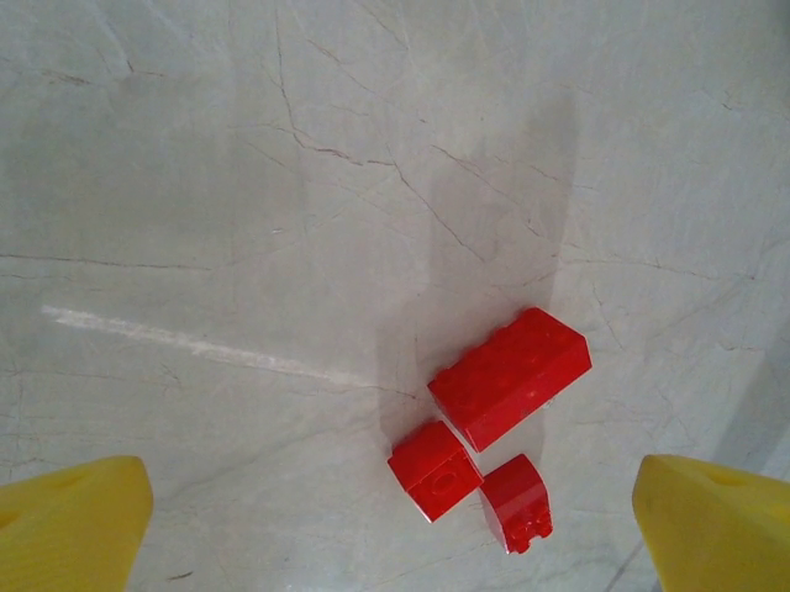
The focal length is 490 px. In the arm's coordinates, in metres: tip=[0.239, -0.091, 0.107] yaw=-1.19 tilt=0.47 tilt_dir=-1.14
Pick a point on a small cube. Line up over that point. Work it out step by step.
Small cube: at (514, 492)
Spot straight below the gripper: (269, 300)
Offset right in the picture ≈ 0.111 m
Offset up in the picture ≈ -0.132 m
Picture right, in the arm's axes = (cos(yaw), sin(yaw)) = (cos(-1.19), sin(-1.19)) = (0.372, -0.928)
Picture up, in the arm's axes = (-sin(yaw), cos(yaw)) = (0.928, 0.372)
Move = offset right × picture right + offset up × picture up = 0.111 × (0.372, -0.928) + (-0.132) × (0.928, 0.372) = (-0.081, -0.152) m
Goal = tip + move = (0.239, -0.091) + (-0.081, -0.152) = (0.158, -0.243) m
Distance to move = √((-0.081)² + (-0.152)²) = 0.172 m
Already lined up (within 0.02 m)? 0.172 ≥ 0.02, so no
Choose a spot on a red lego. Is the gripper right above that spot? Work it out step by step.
Red lego: at (531, 358)
Spot straight below the gripper: (269, 300)
Offset right in the picture ≈ 0.100 m
Offset up in the picture ≈ -0.039 m
Picture right, in the arm's axes = (cos(yaw), sin(yaw)) = (cos(-1.19), sin(-1.19)) = (0.372, -0.928)
Picture up, in the arm's axes = (-sin(yaw), cos(yaw)) = (0.928, 0.372)
Move = offset right × picture right + offset up × picture up = 0.100 × (0.372, -0.928) + (-0.039) × (0.928, 0.372) = (0.001, -0.107) m
Goal = tip + move = (0.239, -0.091) + (0.001, -0.107) = (0.240, -0.198) m
Distance to move = √(0.001² + (-0.107)²) = 0.107 m
Lined up (within 0.02 m)? 0.107 ≥ 0.02, so no
